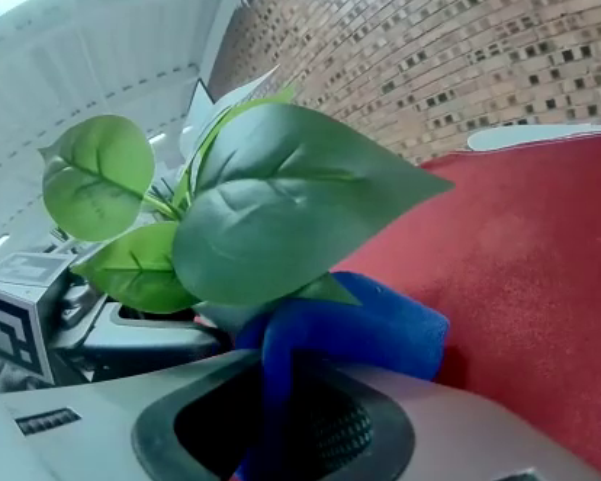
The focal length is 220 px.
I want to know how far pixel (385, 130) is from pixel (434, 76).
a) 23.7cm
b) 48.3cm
b

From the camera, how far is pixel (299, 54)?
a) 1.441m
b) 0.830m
a

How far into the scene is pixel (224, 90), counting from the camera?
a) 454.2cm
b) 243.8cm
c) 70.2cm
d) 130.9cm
b

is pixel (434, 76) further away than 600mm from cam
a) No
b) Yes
b

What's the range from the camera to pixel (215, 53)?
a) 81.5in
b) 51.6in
a

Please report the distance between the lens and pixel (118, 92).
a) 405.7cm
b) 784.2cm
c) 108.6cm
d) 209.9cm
d

